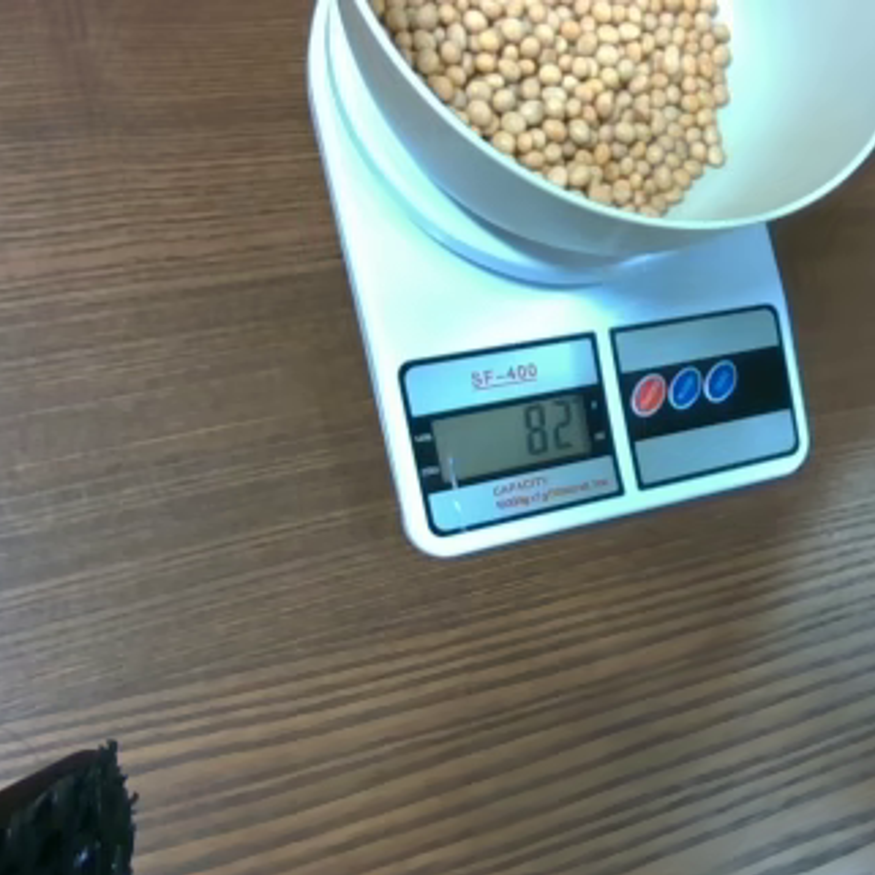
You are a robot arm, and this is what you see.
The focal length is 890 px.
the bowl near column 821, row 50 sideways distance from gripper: 3 inches right
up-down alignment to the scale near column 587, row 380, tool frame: 1 inch down
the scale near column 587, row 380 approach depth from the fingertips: 8 inches
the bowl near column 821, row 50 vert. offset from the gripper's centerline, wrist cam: 3 inches up
